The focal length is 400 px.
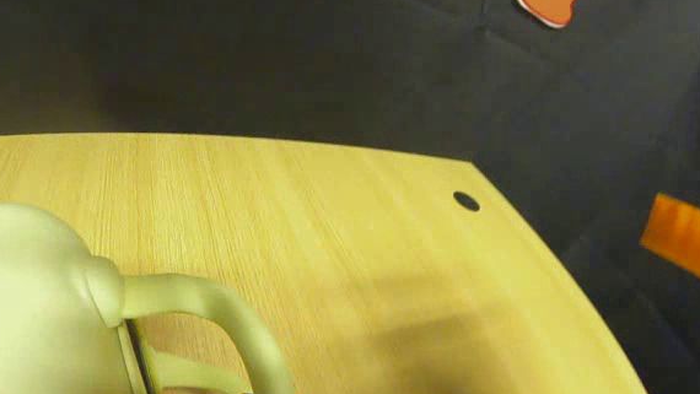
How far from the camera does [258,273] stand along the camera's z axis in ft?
1.344

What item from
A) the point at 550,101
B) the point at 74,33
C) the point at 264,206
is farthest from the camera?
the point at 550,101

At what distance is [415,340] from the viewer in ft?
1.324

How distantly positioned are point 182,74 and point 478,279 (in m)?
0.508

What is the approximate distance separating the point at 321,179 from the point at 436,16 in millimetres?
339

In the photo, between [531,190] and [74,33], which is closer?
[74,33]

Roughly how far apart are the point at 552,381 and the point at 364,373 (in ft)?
0.921

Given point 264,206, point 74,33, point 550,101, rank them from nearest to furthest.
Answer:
point 74,33 < point 264,206 < point 550,101

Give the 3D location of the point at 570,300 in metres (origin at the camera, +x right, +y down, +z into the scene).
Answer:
(0.393, 0.183, 0.579)

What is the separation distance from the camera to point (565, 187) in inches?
34.54

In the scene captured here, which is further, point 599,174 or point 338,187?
point 599,174

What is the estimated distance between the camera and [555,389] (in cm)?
40.3

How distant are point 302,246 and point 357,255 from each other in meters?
0.072

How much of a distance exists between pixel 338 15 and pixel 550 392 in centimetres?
61.3

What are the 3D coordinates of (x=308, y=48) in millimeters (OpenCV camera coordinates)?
(-46, -229, 490)

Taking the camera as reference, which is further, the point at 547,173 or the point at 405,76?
the point at 547,173

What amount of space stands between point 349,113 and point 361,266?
0.946 feet

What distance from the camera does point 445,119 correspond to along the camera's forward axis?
0.709m

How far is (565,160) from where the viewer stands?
2.734 feet

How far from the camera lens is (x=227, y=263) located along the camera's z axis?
1.329 feet

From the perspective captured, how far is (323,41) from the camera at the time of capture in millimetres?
490

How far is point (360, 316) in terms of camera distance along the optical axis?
40.9cm

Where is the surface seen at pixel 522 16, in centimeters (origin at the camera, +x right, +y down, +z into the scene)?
(31.0, -35.5, 55.7)
